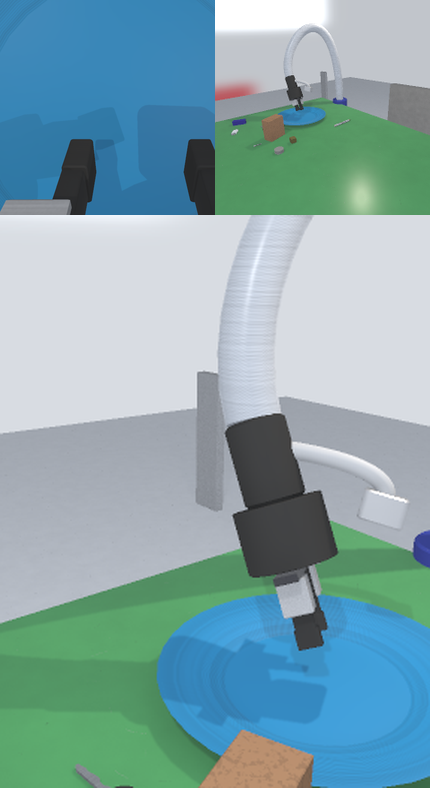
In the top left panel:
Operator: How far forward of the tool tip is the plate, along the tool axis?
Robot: 3.9 cm
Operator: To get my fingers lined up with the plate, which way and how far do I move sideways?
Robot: Left by 0.3 cm
